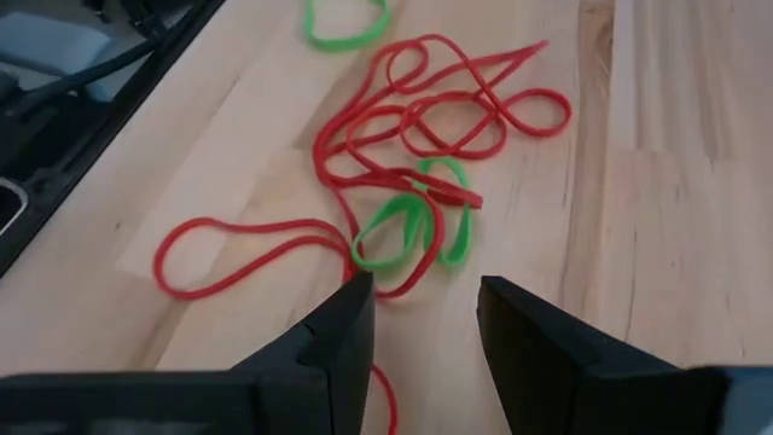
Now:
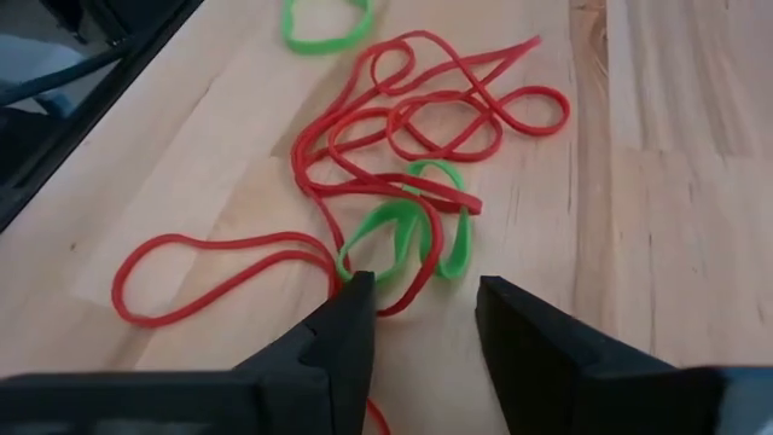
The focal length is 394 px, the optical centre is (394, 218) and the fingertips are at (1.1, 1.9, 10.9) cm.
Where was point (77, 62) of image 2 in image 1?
[114, 55]
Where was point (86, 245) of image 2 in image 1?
[129, 225]
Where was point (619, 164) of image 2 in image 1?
[612, 165]
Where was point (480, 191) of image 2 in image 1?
[482, 187]
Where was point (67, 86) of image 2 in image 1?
[104, 79]
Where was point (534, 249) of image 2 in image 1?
[529, 241]
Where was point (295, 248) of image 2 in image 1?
[314, 233]
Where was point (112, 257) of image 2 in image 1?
[152, 237]
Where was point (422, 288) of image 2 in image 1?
[424, 274]
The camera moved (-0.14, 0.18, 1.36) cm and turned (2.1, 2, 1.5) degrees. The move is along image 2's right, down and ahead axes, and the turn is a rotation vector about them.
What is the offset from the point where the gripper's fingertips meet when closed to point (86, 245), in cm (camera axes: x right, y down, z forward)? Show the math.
Match in image 1: (129, 225)
Lens distortion: small, but the shift is too small to rely on once the turn is undone
Depth by eye ≈ 14.7 cm
Right of the camera ≈ -11.7 cm
Down from the camera ≈ 1.0 cm
From the fingertips = (right, down, depth) − fingertips = (-11.7, 1.0, 14.7) − (1.1, 1.9, 10.9) = (-12.8, -0.9, 3.8) cm
If I closed now, would that point be between the fingertips? no
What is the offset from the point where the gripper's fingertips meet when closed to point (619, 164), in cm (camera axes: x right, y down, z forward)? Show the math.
Match in image 1: (612, 165)
Lens distortion: small
Corrected for the turn = (612, 165) rotated by (-2.1, -2, -1.5) degrees = (592, 175)
Disparity in x = 592 − 619 = -27 px
Pixels from centre = 592 − 394 = 198 px
Depth = (focal length × move right − pixels from centre × move ahead) / disparity = (394 × (-0.14) − 198 × 1.36) / (-27) = (-55.16 − 269.28) / (-27) = -324.44 / (-27) = 12.0 cm
Right of the camera = (x − centre x) × depth / focal length = (619 − 394) × 12.0 / 394 = 6.9 cm
Down from the camera = (y − centre y) × depth / focal length = (164 − 218) × 12.0 / 394 = -1.6 cm
From the fingertips = (right, down, depth) − fingertips = (6.9, -1.6, 12.0) − (1.1, 1.9, 10.9) = (5.8, -3.5, 1.1) cm
If I closed now, would that point be between the fingertips? no
